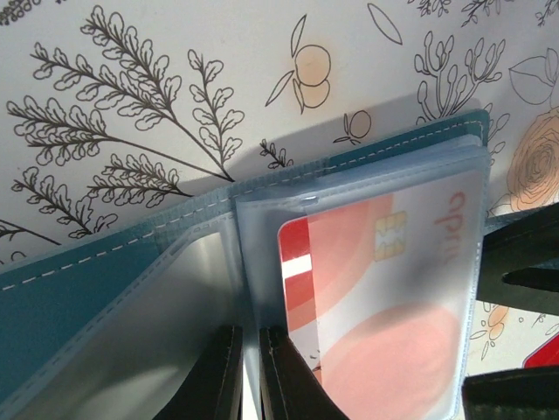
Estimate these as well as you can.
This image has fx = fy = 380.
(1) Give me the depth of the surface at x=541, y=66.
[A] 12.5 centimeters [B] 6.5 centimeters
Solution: A
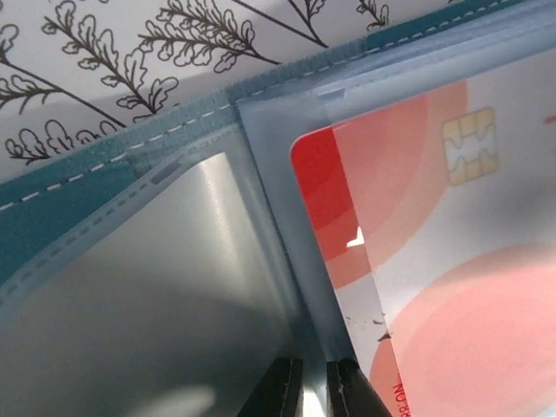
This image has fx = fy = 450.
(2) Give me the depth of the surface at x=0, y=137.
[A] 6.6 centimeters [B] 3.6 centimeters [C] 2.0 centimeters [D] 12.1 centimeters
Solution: A
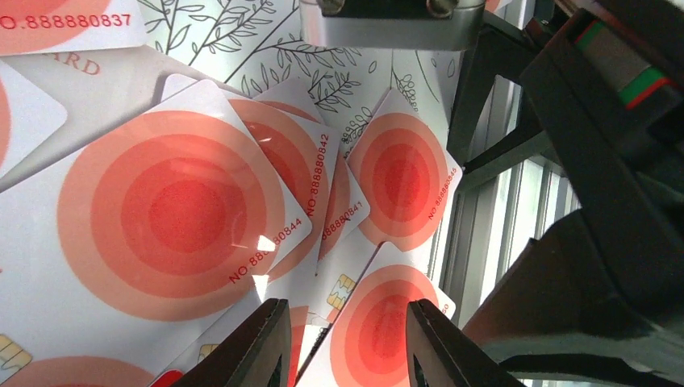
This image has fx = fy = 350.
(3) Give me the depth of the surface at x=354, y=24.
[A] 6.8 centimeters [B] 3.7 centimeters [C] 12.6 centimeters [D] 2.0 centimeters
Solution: A
